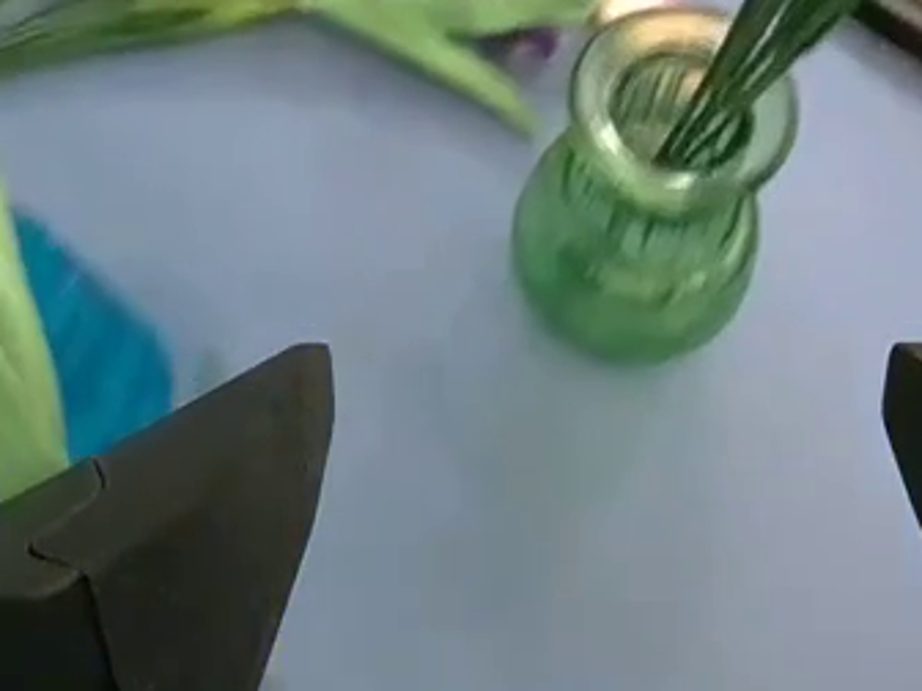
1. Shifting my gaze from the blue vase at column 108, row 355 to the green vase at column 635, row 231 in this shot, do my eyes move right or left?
right
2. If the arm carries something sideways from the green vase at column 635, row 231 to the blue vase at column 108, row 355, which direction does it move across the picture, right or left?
left
